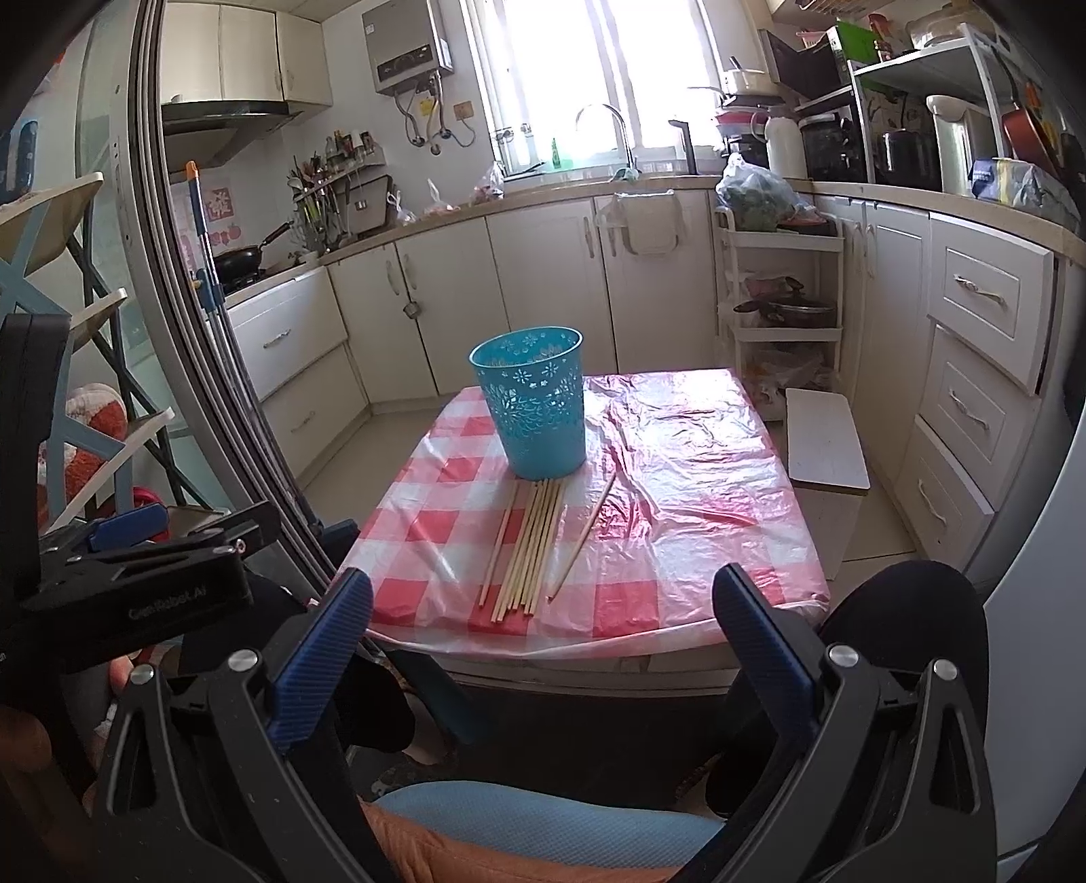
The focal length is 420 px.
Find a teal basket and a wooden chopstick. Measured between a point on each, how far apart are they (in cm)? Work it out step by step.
Teal basket: pixel (529, 372), depth ≈ 42.6 cm
Wooden chopstick: pixel (597, 507), depth ≈ 44.9 cm
Gap in the image plane ≈ 16.0 cm
Depth gap = 44.9 - 42.6 = 2.3 cm
Total distance = √(gap in the image plane² + depth gap²) = √(16.0² + 2.3²) = 16.2 cm
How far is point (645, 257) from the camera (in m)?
1.221
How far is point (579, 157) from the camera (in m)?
1.537
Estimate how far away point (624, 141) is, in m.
1.368
